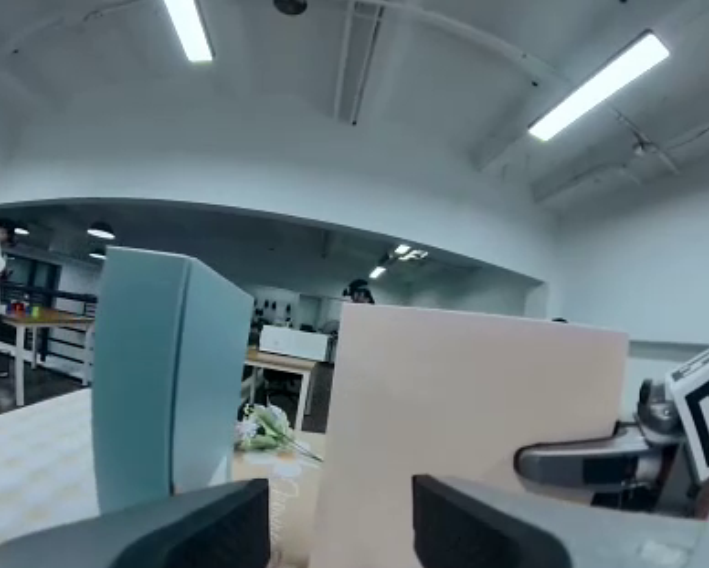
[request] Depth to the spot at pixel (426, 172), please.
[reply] It's roughly 303.3 cm from the lens.
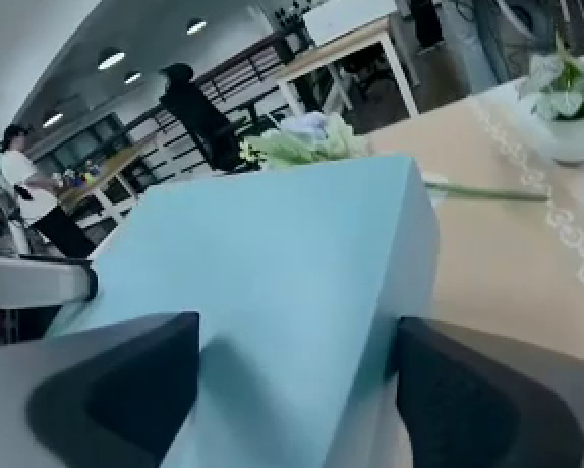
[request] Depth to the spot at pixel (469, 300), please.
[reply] It's roughly 18.2 cm from the lens.
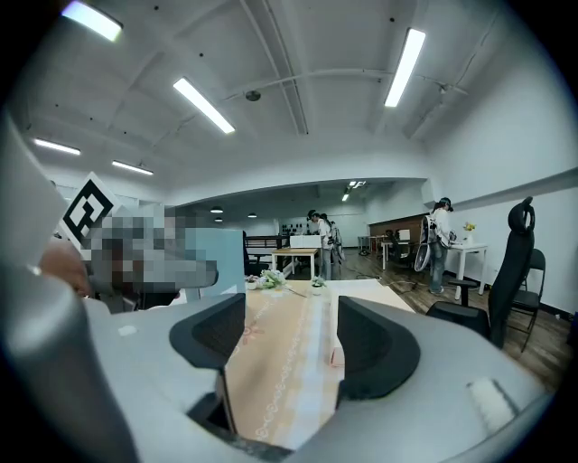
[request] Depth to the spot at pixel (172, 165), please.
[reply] It's roughly 369.6 cm from the lens.
